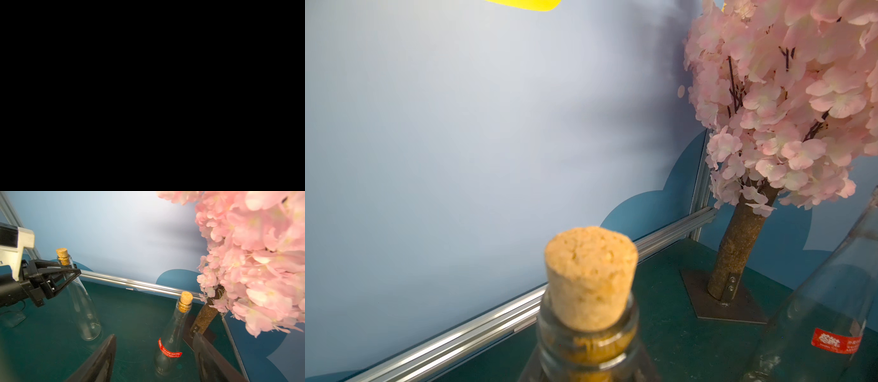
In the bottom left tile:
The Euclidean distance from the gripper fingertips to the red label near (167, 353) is 23 cm.
